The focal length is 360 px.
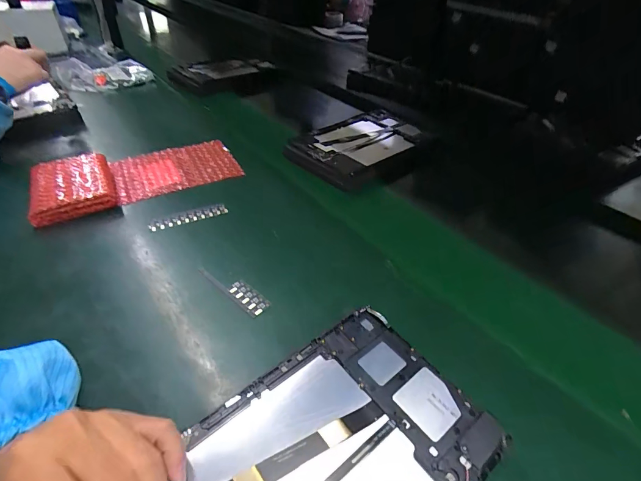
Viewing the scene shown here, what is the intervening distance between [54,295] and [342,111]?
27.21 inches

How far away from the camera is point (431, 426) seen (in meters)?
0.26

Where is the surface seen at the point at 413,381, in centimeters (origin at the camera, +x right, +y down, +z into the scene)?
(7.4, 11.2, 28.2)

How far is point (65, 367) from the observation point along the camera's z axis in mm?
263

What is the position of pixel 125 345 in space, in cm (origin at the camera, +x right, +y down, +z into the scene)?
(-18.1, 9.8, 33.0)

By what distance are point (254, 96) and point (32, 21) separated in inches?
23.49

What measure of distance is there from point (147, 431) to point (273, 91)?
898 mm

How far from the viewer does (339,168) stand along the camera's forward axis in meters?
0.54

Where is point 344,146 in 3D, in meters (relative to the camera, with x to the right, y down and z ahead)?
(0.040, -0.160, 0.602)

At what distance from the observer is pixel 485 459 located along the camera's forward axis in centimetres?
24.1

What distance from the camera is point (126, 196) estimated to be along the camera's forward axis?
489 mm

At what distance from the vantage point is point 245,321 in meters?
0.36

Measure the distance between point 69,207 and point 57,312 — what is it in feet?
0.50

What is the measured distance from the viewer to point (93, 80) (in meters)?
0.78

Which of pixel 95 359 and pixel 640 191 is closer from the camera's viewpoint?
pixel 95 359

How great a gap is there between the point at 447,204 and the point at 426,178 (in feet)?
1.14

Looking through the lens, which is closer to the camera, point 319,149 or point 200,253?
point 200,253

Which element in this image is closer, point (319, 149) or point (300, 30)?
point (319, 149)

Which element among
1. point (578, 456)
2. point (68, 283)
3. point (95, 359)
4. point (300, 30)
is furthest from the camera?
point (300, 30)

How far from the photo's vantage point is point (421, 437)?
0.827 ft

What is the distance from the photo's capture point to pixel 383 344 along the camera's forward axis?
0.30 m

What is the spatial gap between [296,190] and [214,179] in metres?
0.13

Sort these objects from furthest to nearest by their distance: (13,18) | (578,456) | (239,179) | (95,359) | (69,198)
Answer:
(13,18) → (239,179) → (69,198) → (95,359) → (578,456)
